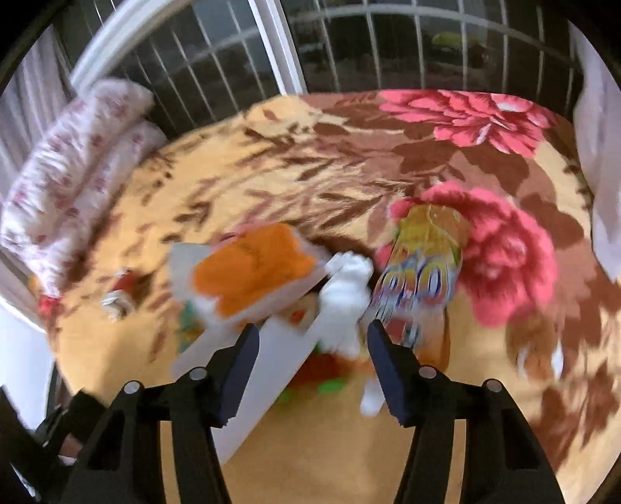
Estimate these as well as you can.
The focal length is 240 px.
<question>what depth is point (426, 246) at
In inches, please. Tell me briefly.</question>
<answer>Approximately 6.4 inches.</answer>
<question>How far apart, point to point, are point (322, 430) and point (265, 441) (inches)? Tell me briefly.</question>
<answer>Somewhere around 1.7 inches.</answer>
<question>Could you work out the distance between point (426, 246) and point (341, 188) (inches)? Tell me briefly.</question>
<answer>Around 5.6 inches.</answer>
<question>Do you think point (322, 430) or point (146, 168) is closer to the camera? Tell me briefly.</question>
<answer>Point (322, 430).</answer>
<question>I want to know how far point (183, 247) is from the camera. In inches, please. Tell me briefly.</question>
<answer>8.3 inches, roughly.</answer>
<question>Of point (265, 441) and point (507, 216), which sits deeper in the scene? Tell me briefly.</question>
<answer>Point (507, 216) is the farther one.</answer>
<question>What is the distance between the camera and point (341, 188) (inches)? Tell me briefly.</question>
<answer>10.6 inches, roughly.</answer>
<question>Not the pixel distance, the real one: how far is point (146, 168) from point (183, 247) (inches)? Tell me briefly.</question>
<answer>They're about 18.6 inches apart.</answer>
